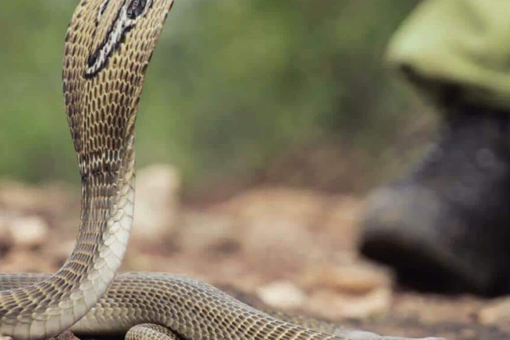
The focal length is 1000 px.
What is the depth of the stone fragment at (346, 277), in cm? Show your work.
Edges: (301, 279), (390, 279)
Physical size ≈ 33.0 cm
Apparent size = 390 - 301 = 89 px
Distance from the camera = focal length * physical size / apparent size = 1000 * 33.0 / 89 = 370.8 cm
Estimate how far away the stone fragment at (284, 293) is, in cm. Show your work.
Edges: (256, 289), (305, 300)
Physical size ≈ 17.1 cm
Apparent size = sqrt((305 - 256)^2 + (300 - 289)^2) = 50 px
Distance from the camera = focal length * physical size / apparent size = 1000 * 17.1 / 50 = 342.0 cm
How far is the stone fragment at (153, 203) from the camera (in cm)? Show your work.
Edges: (160, 163), (153, 242)
Physical size ≈ 38.2 cm
Apparent size = sqrt((160 - 153)^2 + (242 - 163)^2) = 79 px
Distance from the camera = focal length * physical size / apparent size = 1000 * 38.2 / 79 = 483.5 cm
